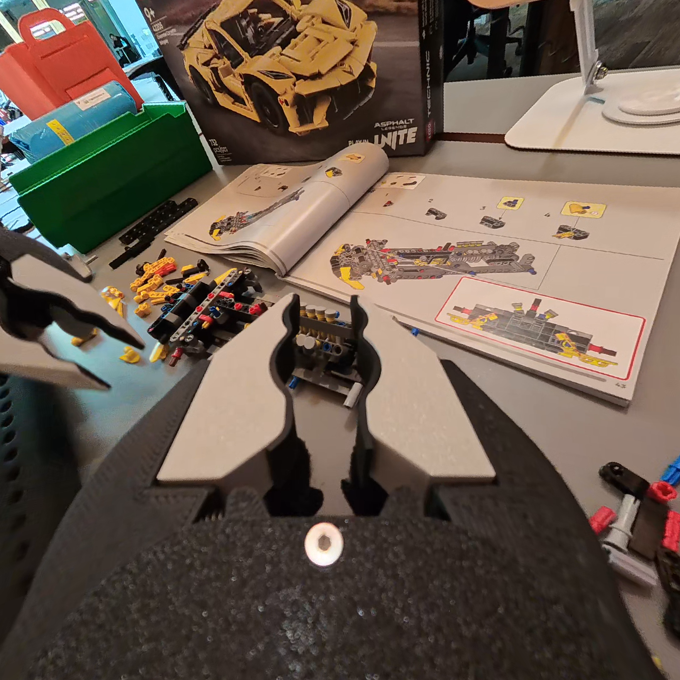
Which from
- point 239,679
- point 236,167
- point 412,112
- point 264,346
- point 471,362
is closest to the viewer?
point 239,679

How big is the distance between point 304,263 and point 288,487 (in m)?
0.200

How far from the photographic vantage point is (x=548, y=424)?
17.0 centimetres

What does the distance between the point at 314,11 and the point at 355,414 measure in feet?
1.321

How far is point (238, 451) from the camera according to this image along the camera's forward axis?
0.068m

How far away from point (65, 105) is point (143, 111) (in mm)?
622

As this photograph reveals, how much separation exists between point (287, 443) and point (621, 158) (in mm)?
378

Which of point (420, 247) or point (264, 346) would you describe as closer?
point (264, 346)

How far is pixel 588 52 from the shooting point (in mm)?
307

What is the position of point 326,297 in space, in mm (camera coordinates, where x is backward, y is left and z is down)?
(-274, 14, -38)

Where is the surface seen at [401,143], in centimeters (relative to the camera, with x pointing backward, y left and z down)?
(-37.2, -7.2, -23.9)

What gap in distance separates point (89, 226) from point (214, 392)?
554mm

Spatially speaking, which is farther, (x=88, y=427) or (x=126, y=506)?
(x=88, y=427)

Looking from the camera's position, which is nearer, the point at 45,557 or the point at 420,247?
the point at 45,557

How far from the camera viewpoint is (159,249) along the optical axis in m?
0.417

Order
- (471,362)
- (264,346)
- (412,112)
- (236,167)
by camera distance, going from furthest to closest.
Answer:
(236,167) > (412,112) > (471,362) > (264,346)

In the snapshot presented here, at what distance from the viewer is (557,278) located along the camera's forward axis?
0.219m

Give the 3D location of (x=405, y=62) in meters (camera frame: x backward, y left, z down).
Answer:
(-0.308, -0.065, -0.282)

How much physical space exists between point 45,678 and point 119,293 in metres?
0.409

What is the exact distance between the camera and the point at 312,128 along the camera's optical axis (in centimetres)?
40.8

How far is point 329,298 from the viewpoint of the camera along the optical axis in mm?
272

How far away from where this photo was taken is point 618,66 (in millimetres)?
1678

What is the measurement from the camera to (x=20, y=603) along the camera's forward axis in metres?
0.164
